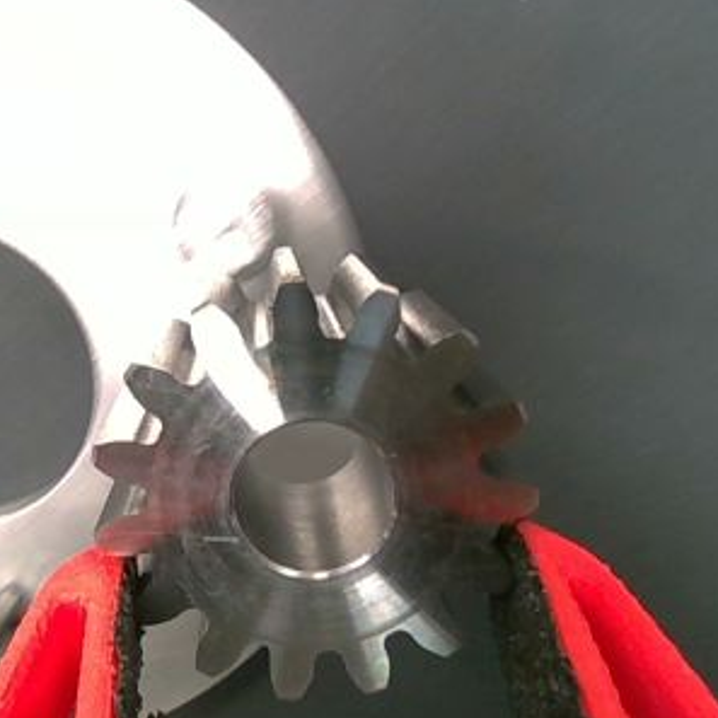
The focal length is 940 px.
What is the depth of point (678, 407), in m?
0.150
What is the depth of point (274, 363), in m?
0.082
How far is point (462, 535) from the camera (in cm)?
8.6
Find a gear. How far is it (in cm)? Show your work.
Position in the image: (317, 424)
Opposite edges: (191, 320), (452, 649)
Size in pixels = √((452 − 191)² + (649 − 320)²) = 420 px
True size ≈ 4.1 cm
Distance from the camera = focal length × true size / size in pixels = 940 × 4.1 / 420 = 9.2 cm
